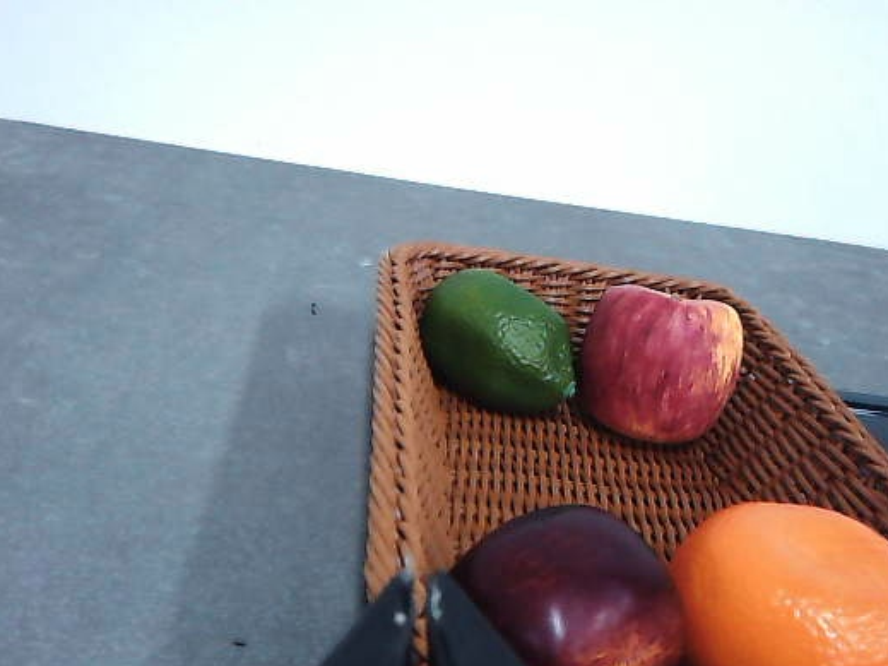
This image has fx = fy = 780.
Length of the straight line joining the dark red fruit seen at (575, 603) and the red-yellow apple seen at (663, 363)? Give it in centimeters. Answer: Approx. 16.4 centimeters
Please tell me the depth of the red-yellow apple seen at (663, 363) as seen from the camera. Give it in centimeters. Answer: Approx. 33.4 centimeters
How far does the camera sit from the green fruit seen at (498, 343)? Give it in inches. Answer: Approx. 13.8 inches
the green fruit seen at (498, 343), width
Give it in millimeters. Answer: Approx. 57 millimeters
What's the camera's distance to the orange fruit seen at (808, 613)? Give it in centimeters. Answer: Approx. 21.0 centimeters
